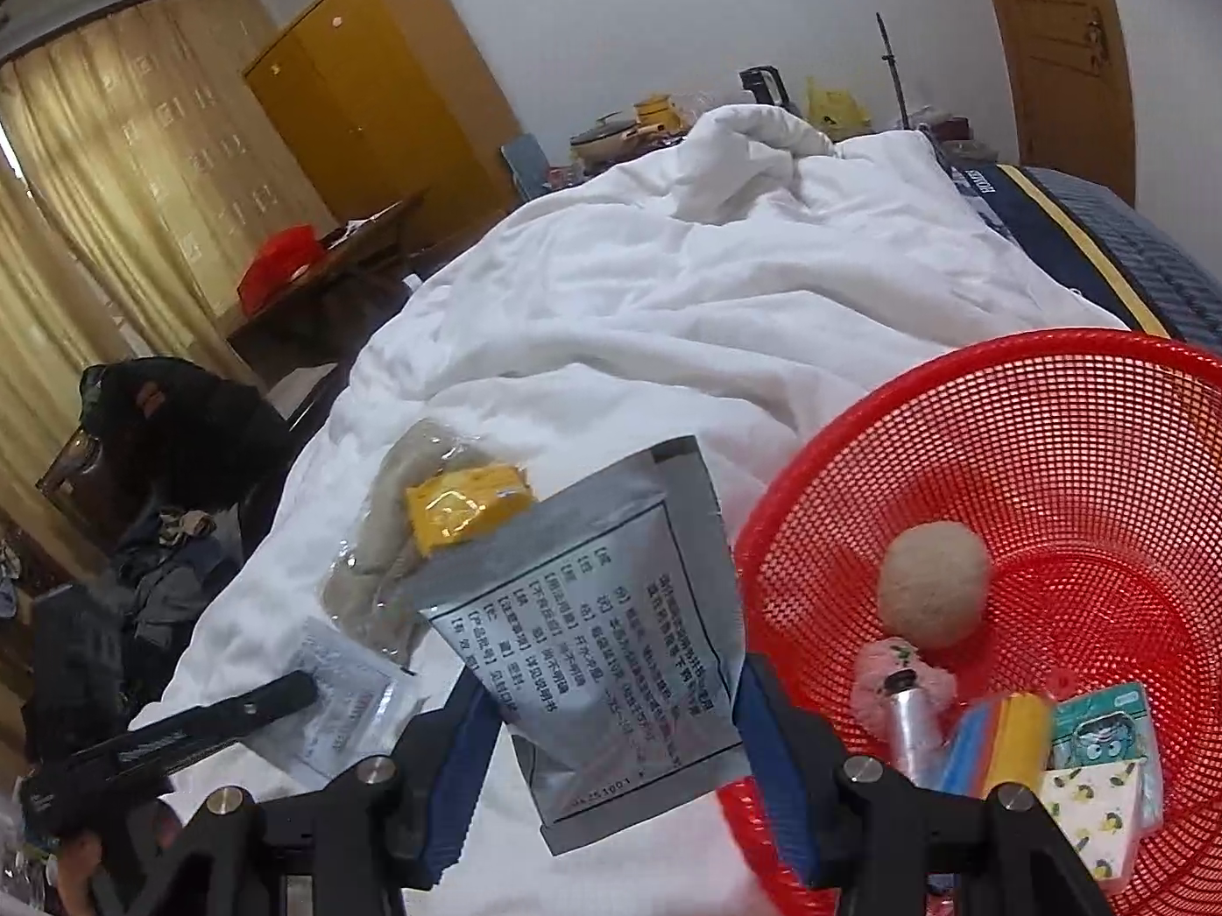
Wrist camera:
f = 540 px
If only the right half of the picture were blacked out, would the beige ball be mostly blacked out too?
yes

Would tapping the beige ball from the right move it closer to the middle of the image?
yes

